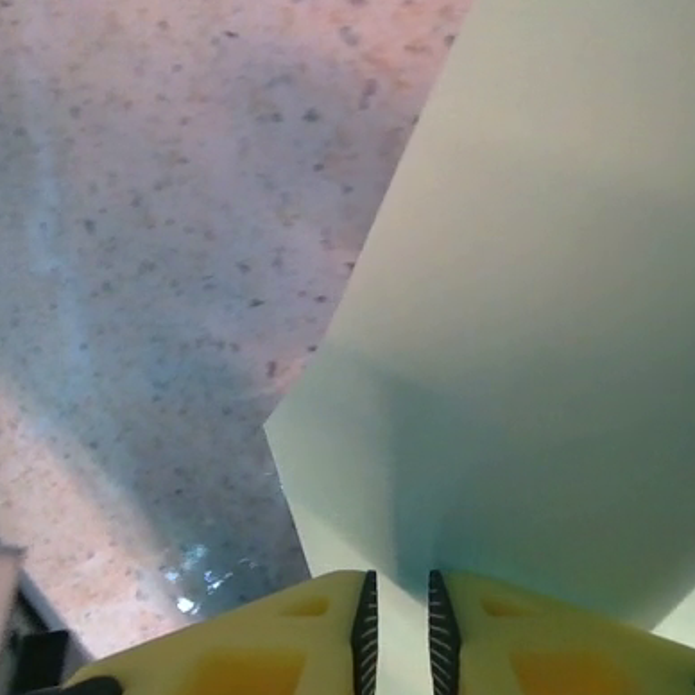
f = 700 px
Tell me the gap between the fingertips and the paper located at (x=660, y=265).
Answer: Roughly 55 mm.
